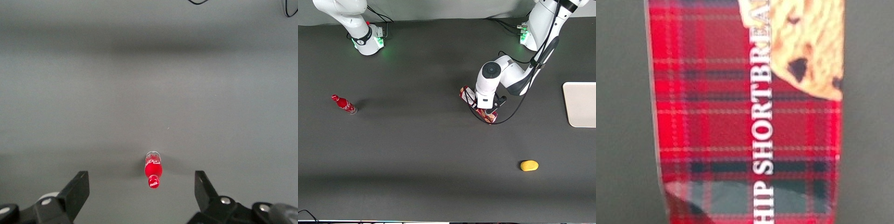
camera depth of the red cookie box near (747, 142):
3.6 in
the point at (848, 179) z distance from camera:
6.5 in
3D dist the point at (655, 1) to the red cookie box near (747, 142):
1.3 in
